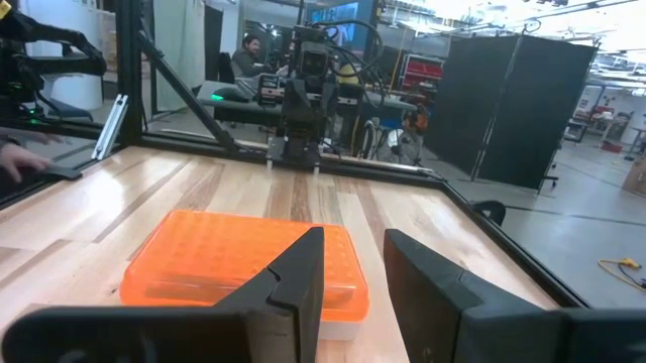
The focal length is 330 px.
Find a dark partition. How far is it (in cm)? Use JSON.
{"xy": [515, 100], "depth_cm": 367.3}
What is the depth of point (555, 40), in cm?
344.5
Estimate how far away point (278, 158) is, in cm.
73.2
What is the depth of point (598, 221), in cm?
341.8
